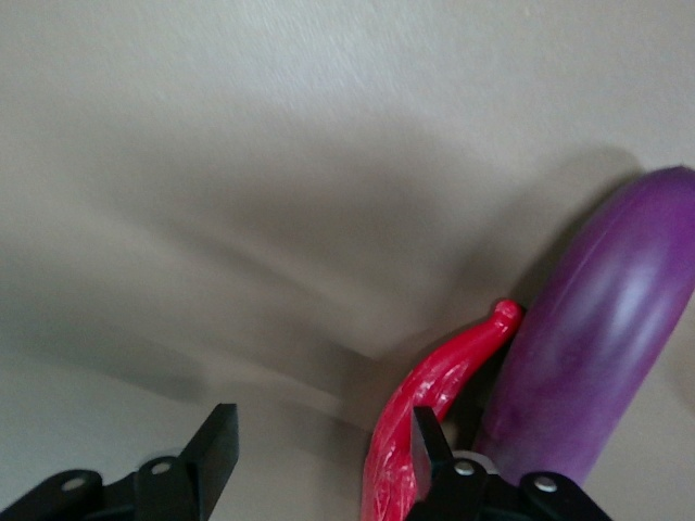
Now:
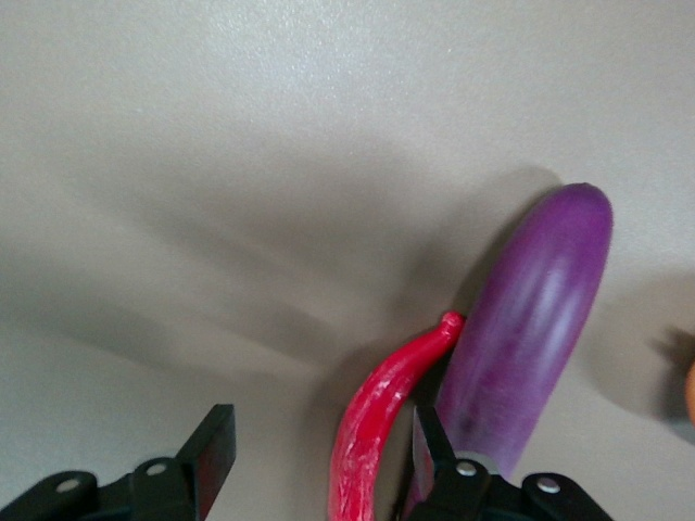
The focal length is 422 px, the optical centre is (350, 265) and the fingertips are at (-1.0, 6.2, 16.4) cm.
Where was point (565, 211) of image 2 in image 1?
[655, 196]
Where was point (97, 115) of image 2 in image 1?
[113, 101]
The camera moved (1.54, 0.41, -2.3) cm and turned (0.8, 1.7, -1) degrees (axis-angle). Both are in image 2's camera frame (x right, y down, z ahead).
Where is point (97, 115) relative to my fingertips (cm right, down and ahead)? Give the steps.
In image 1: (113, 101)
Lens distortion: small
Without the rotation = (113, 101) rotated by (-0.8, -1.7, 1) degrees = (101, 101)
Shift in y = 101 - 115 = -14 px
Pixels from centre = 101 - 265 = -164 px
Depth = (focal length · move down - pixels from centre · move ahead) / shift = (422 · 0.41 - (-164) · (-2.3)) / (-14) = (173.02 - 377.2) / (-14) = -204.18 / (-14) = 14.6 cm
Right of the camera = (x - centre x) · depth / focal length = (97 - 350) · 14.6 / 422 = -8.8 cm
Down from the camera = (y - centre y) · depth / focal length = (115 - 265) · 14.6 / 422 = -5.2 cm
Offset = (right, down, depth) - fingertips = (-8.8, -5.2, 14.6) - (-1.0, 6.2, 16.4) = (-7.8, -11.4, -1.8) cm
If I closed now, would that point be between the fingertips? no
